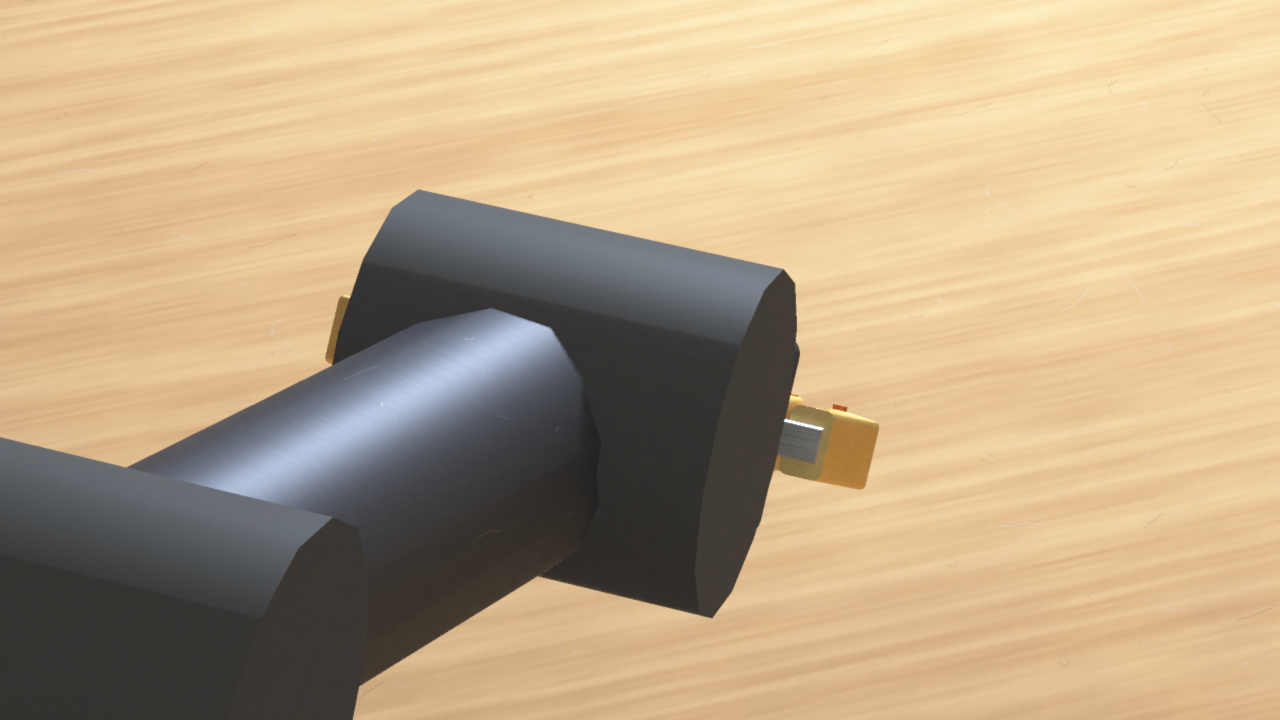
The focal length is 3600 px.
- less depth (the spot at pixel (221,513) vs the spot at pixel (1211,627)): The spot at pixel (221,513)
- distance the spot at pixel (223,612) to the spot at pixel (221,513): 2.9 cm
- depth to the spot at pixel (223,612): 67.4 cm
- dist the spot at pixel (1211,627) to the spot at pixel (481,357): 58.6 cm
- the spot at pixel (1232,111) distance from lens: 154.2 cm
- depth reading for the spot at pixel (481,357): 79.9 cm
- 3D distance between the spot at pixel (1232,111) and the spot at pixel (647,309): 77.3 cm
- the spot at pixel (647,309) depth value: 81.8 cm
